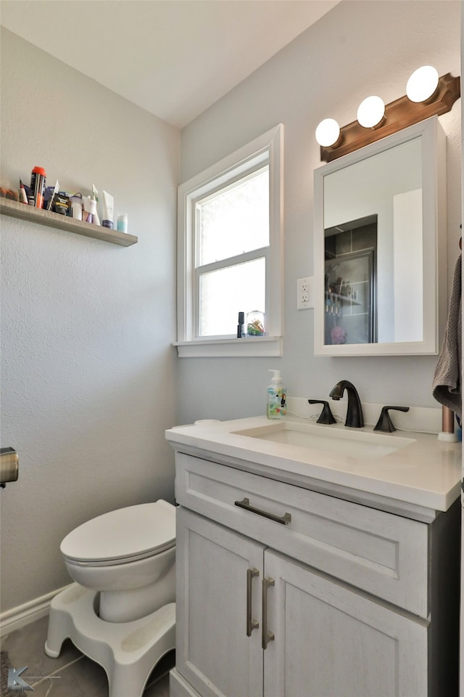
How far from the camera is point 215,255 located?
2037 millimetres

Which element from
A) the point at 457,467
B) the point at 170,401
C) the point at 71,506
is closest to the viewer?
the point at 457,467

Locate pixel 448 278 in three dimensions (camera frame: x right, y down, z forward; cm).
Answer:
(65, -21, 106)

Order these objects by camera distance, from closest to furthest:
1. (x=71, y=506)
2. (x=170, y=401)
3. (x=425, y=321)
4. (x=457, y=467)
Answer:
1. (x=457, y=467)
2. (x=425, y=321)
3. (x=71, y=506)
4. (x=170, y=401)

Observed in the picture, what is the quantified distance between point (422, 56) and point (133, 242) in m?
1.39

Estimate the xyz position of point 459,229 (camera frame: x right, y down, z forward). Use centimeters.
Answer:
(68, -35, 105)

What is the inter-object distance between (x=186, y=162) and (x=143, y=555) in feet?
6.66

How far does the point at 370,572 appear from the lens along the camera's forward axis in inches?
26.2

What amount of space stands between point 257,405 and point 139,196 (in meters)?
1.31

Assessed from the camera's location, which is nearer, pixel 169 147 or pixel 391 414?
pixel 391 414

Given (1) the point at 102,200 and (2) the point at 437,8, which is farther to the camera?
(1) the point at 102,200

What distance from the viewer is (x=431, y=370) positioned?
43.0 inches

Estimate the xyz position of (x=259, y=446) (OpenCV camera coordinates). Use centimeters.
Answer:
(7, 25, 91)

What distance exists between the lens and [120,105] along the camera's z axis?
1.89 m

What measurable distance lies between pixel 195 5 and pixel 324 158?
2.63 feet

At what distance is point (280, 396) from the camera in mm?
1400

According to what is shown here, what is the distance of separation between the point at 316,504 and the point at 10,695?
1.28 meters

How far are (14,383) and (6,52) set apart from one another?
4.63ft

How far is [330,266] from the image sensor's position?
4.30 ft

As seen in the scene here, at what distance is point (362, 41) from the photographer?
4.21 ft

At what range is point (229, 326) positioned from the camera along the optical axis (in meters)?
1.92

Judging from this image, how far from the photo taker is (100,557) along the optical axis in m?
1.20

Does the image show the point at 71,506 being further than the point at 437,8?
Yes
